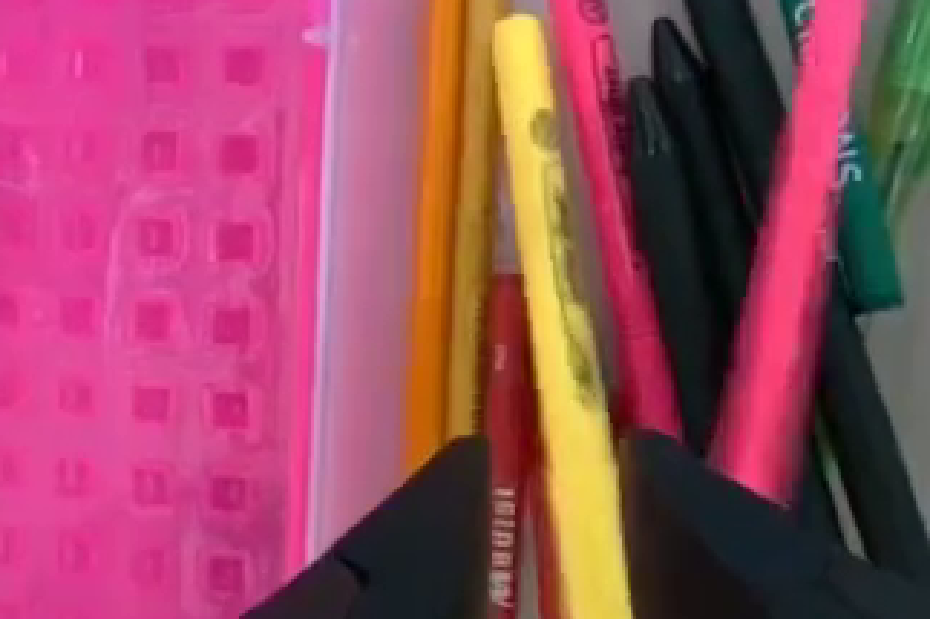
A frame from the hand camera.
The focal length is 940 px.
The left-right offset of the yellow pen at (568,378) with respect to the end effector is 0.002 meters to the right.
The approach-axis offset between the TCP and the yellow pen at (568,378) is 0.018 meters.
